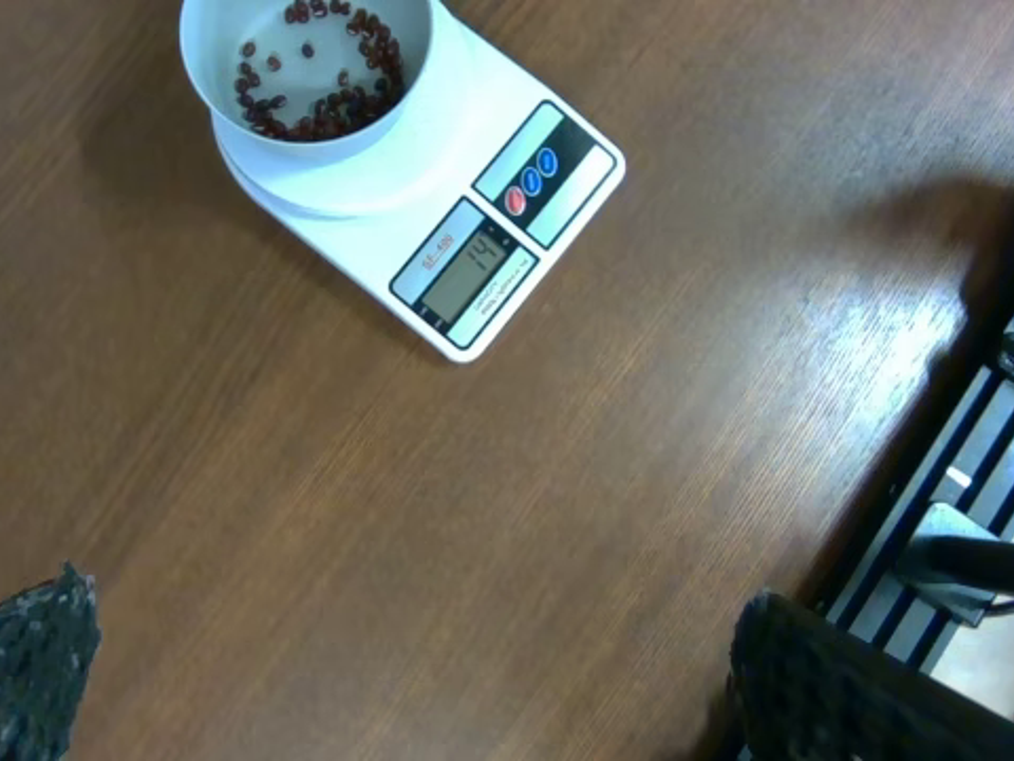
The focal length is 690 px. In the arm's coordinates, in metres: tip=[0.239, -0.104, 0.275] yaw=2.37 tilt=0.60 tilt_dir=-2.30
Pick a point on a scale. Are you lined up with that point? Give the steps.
Scale: at (446, 214)
Spot straight below the gripper: (437, 514)
Offset right in the image ≈ 0.004 m
Offset up in the image ≈ 0.163 m
Image right, in the arm's axes = (cos(yaw), sin(yaw)) = (cos(2.37), sin(2.37)) = (-0.717, 0.697)
Image up, in the arm's axes = (-sin(yaw), cos(yaw)) = (-0.697, -0.717)
Move = offset right × image right + offset up × image up = 0.004 × (-0.717, 0.697) + 0.163 × (-0.697, -0.717) = (-0.116, -0.114) m
New position = tip + move = (0.239, -0.104) + (-0.116, -0.114) = (0.123, -0.218) m
Length of the move = √((-0.116)² + (-0.114)²) = 0.163 m
Lined up (within 0.02 m)? 0.163 ≥ 0.02, so no
